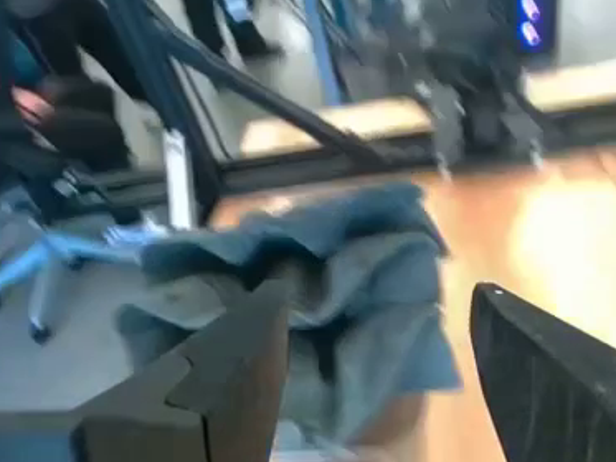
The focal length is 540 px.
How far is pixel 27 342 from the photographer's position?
6.223ft

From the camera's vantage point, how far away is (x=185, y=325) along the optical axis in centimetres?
33.3

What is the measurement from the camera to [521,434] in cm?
8.5

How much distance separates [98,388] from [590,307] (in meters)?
1.536

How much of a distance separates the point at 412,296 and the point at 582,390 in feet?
0.797

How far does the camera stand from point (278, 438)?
275 millimetres

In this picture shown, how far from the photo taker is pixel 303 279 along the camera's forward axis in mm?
329

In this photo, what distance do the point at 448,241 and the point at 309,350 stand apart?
27.7 centimetres

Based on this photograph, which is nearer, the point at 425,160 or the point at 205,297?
the point at 205,297

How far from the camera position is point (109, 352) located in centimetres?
174.8

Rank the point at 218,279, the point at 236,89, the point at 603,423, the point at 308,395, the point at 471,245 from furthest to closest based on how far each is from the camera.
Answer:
the point at 236,89, the point at 471,245, the point at 218,279, the point at 308,395, the point at 603,423

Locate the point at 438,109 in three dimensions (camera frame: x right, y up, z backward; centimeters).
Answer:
(17.7, 16.4, -71.5)

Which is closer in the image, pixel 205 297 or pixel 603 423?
pixel 603 423

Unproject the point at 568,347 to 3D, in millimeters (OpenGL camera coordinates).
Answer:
(38, -17, -76)

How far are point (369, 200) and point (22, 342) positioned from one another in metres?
1.940

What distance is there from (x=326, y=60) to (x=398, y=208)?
1.691 m

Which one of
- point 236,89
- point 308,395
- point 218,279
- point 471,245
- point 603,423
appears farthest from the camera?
point 236,89

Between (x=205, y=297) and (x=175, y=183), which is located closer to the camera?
(x=205, y=297)

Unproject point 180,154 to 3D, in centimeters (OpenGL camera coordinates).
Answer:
(-15.5, 9.4, -66.6)

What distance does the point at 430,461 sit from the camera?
0.387m

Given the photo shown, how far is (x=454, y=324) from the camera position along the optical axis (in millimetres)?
475

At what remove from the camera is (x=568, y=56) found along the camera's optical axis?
236.1 centimetres

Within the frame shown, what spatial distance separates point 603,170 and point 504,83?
0.476 feet
